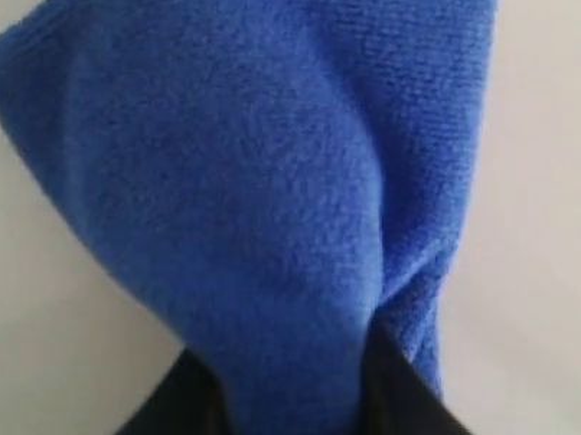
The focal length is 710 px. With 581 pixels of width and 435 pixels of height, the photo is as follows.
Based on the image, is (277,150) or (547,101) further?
(547,101)

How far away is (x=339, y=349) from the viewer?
0.289ft

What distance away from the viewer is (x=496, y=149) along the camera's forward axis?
14.7 centimetres

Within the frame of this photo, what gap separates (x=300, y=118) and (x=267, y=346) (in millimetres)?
30

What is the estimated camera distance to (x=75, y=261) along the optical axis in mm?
136

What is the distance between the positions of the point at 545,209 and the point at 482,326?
0.092ft

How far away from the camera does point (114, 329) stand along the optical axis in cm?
13.8

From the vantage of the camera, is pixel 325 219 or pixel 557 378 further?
pixel 557 378

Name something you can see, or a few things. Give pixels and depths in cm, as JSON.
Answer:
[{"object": "blue cloth", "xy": [253, 147], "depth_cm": 9.2}]

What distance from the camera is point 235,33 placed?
0.095 metres

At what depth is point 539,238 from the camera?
5.91 inches

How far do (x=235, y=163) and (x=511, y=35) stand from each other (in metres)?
0.081

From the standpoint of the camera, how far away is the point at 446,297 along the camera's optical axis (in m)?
0.148

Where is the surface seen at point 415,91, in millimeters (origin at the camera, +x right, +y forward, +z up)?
(18, 102, 18)

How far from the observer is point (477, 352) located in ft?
0.491

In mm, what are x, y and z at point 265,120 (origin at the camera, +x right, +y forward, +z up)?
(-3, 93, 13)

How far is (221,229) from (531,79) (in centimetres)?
8.7
